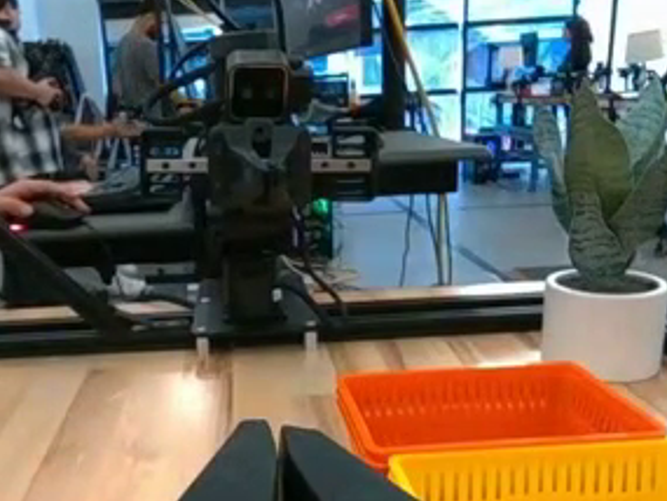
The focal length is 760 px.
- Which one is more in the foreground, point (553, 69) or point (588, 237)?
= point (588, 237)
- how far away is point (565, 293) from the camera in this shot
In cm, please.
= 67.0
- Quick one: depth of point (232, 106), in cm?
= 59.3
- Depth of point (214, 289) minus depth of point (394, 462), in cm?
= 46.8
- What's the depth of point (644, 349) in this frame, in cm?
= 66.2
